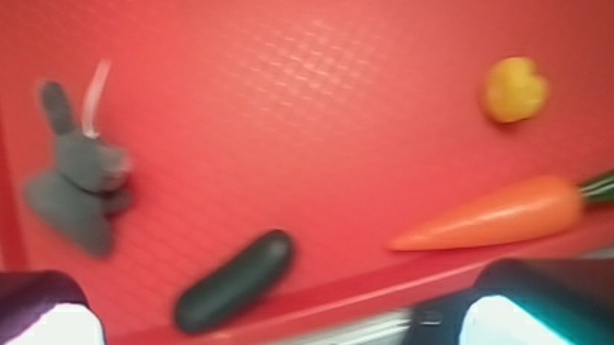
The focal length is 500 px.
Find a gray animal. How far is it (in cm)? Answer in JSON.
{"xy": [74, 195], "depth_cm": 25.8}
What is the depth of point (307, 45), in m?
0.28
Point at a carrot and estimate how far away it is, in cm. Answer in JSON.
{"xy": [544, 206], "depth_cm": 24.4}
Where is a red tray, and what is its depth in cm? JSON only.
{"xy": [274, 98], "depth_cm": 27.9}
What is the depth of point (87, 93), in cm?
28.6
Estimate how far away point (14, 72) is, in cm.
29.1
